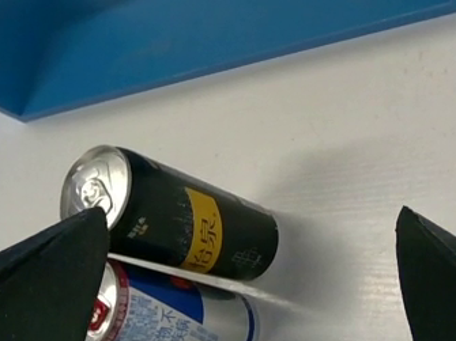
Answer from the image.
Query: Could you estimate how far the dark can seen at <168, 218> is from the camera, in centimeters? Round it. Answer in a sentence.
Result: The range from the camera to the dark can seen at <168, 218> is 29 cm.
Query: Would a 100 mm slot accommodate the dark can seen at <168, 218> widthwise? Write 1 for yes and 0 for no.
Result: 1
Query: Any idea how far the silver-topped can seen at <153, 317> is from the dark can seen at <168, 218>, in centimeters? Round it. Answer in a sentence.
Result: The segment joining the silver-topped can seen at <153, 317> and the dark can seen at <168, 218> has a length of 5 cm.
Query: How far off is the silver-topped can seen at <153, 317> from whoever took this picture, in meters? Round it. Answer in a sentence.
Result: In camera coordinates, the silver-topped can seen at <153, 317> has a depth of 0.28 m.
